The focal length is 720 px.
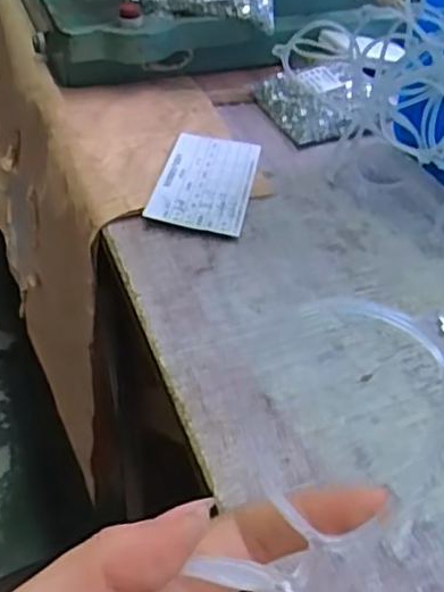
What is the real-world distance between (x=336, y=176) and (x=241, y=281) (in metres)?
0.162

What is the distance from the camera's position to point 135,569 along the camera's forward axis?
0.174 meters

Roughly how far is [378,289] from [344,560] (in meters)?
0.208

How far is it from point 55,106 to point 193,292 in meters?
0.285

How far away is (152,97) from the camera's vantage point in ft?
2.243

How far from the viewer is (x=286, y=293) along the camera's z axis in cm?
49.5

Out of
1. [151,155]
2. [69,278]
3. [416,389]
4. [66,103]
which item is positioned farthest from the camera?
[69,278]

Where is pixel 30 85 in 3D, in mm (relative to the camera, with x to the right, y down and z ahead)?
(-196, -215, 717)

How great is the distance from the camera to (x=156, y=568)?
17.5cm

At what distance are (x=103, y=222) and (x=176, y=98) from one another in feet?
0.675

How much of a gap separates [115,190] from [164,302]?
126 mm

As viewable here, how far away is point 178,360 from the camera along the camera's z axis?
0.439 m

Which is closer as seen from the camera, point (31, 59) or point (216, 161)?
point (216, 161)

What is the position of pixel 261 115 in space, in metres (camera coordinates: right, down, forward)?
(0.038, -0.175, 0.686)

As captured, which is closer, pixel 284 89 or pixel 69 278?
pixel 284 89

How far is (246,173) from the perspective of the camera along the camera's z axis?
600 millimetres

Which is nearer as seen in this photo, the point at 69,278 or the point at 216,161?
the point at 216,161

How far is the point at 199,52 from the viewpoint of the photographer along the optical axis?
70.1 cm

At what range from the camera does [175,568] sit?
0.176 meters

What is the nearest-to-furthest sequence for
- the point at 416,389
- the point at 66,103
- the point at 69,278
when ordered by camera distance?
the point at 416,389 < the point at 66,103 < the point at 69,278

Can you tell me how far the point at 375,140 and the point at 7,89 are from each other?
55.5cm

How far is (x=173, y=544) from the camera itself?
175 mm

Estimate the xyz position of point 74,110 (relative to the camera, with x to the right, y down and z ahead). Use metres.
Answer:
(-0.138, -0.173, 0.658)
